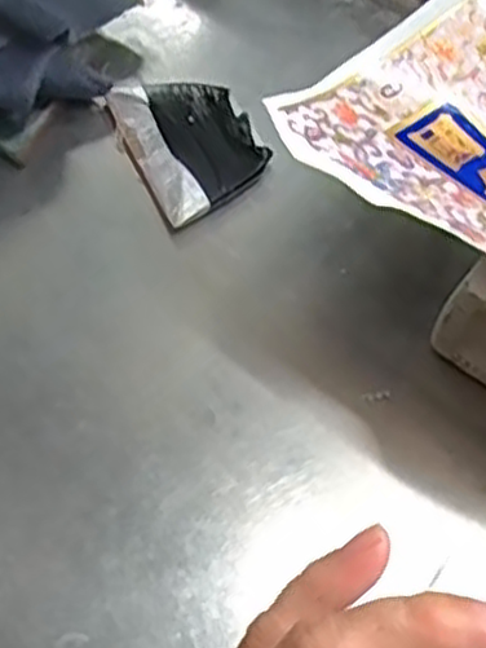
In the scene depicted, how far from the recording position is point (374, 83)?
356 mm

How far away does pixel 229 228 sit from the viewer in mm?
405

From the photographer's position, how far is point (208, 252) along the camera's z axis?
0.396 meters

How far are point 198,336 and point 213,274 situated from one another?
33 mm

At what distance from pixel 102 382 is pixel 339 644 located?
0.196 m

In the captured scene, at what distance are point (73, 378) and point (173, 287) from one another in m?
0.061

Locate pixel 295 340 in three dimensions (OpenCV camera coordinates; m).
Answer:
(0.022, 0.007, 0.377)

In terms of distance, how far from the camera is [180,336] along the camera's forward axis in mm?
372

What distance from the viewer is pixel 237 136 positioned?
42.3 centimetres

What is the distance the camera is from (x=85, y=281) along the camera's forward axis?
1.230 ft

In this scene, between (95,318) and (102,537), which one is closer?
(102,537)

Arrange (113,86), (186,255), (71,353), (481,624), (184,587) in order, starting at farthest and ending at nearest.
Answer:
1. (113,86)
2. (186,255)
3. (71,353)
4. (184,587)
5. (481,624)

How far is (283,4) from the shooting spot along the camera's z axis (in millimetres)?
496

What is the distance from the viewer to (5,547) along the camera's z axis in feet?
1.043

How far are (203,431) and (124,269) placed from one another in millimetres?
82

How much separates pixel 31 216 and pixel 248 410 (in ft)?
0.445

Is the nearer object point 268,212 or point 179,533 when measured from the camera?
point 179,533

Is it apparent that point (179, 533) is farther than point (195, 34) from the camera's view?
No

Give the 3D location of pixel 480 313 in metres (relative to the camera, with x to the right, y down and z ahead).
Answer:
(0.091, -0.004, 0.343)

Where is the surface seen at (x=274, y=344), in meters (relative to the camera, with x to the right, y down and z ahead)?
(0.013, 0.009, 0.376)

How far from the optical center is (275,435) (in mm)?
350

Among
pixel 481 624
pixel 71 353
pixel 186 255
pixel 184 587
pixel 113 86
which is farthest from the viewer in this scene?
pixel 113 86

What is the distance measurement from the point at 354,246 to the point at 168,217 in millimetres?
85
